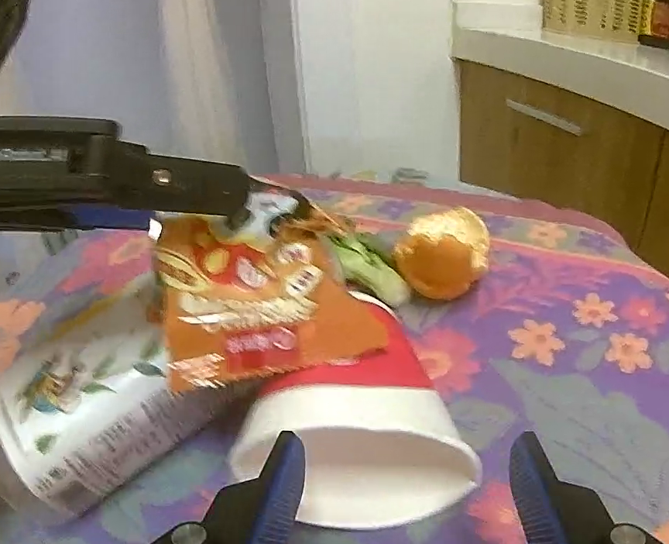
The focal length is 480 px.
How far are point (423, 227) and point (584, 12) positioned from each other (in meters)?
0.60

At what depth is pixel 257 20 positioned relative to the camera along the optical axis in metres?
0.87

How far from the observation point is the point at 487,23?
65.1 cm

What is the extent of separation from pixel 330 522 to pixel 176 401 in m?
0.07

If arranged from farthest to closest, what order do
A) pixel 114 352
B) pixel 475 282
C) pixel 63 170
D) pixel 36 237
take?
pixel 36 237, pixel 475 282, pixel 114 352, pixel 63 170

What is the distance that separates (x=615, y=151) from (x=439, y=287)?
33.4cm

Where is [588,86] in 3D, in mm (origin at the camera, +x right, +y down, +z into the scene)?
(263, -210, 436)

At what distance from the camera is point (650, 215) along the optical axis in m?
0.41

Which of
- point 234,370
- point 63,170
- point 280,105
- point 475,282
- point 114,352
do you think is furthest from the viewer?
point 280,105

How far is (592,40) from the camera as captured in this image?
59.7cm

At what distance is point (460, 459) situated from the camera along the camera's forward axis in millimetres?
140

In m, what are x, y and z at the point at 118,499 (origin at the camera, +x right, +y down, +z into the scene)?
(-0.100, 0.096, 0.180)

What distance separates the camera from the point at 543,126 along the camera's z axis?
0.54 metres

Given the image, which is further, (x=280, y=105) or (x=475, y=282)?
(x=280, y=105)

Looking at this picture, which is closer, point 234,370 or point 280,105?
point 234,370

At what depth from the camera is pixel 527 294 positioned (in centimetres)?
25.5

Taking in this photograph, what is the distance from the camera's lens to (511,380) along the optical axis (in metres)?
0.20

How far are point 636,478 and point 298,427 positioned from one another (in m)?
0.13

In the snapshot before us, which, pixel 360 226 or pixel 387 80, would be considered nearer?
pixel 360 226

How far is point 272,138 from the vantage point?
101.7cm

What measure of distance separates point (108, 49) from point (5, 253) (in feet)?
3.09

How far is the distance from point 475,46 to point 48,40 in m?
1.56

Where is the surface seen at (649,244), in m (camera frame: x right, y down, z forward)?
(0.325, -0.038, 0.421)
